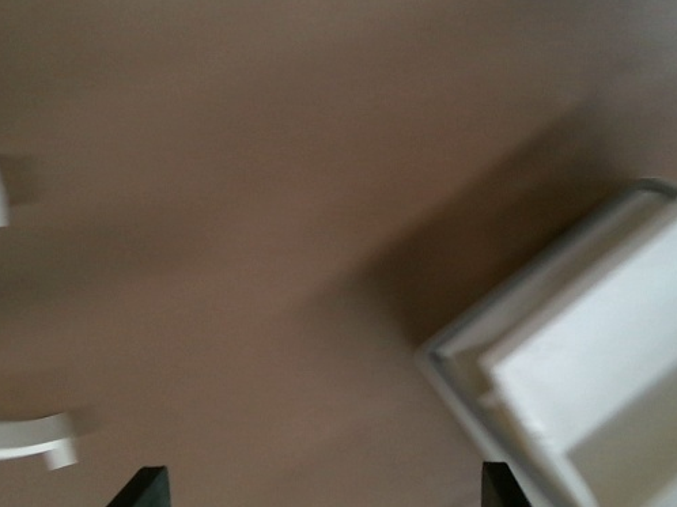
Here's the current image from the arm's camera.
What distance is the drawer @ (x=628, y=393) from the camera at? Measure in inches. 14.5 inches
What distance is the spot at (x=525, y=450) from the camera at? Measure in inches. 14.9 inches
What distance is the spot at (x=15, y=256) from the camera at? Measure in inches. 11.4 inches
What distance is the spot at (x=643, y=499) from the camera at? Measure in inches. 12.7 inches
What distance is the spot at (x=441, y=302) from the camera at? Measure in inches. 18.1 inches
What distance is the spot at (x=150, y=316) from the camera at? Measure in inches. 13.5 inches
